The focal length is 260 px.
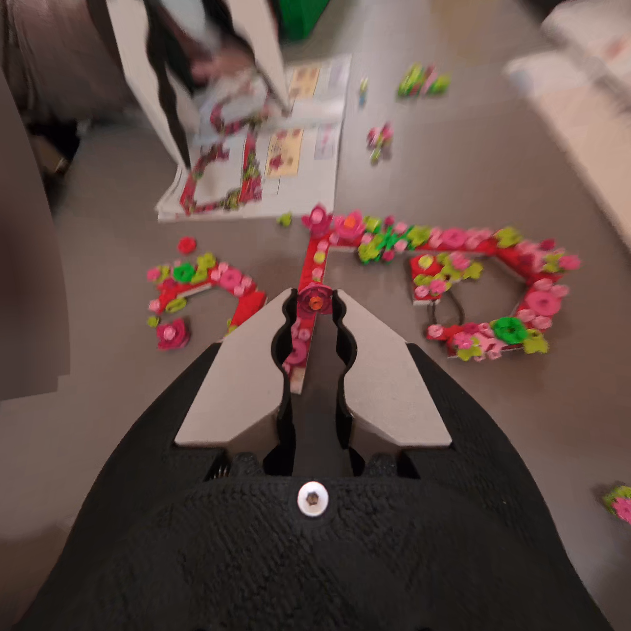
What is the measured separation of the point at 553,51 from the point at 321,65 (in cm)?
24.6

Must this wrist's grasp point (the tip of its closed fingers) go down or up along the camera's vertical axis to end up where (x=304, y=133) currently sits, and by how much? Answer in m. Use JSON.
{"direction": "up", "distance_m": 0.170}

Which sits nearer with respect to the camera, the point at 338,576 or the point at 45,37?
the point at 338,576

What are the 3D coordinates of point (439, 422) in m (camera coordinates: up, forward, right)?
(-0.028, 0.068, 0.032)

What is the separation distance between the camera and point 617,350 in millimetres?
150

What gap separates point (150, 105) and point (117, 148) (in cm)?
22.3

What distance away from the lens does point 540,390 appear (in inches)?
5.82

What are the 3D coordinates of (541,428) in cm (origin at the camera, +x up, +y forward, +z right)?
(-6.0, 14.0, 12.0)

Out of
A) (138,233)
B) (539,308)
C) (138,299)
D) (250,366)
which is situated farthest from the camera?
(138,233)

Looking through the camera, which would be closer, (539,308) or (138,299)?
(539,308)

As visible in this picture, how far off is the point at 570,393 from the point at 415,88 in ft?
1.009

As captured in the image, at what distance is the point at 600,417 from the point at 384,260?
14.9 centimetres

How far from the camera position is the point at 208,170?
27.3 centimetres

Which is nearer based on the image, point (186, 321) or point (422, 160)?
point (186, 321)

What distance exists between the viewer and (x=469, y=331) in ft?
0.497

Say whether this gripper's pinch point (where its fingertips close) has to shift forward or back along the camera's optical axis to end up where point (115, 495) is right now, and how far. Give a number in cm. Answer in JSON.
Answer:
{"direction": "back", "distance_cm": 9.9}

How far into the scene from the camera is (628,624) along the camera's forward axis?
0.352ft

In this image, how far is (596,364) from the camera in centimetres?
14.9

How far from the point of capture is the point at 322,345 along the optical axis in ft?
0.586

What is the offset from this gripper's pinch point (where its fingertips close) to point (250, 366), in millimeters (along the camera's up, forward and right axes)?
(-30, -68, -21)

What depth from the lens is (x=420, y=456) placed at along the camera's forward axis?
2.41 inches

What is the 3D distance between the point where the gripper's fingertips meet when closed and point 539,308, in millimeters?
131

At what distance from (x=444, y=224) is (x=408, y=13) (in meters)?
0.360

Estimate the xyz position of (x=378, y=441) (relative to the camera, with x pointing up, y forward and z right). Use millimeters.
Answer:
(-31, 66, 16)

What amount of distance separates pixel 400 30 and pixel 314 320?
0.408 meters

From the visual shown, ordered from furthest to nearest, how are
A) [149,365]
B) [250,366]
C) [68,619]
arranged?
[149,365] > [250,366] > [68,619]

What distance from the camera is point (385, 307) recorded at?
0.184 metres
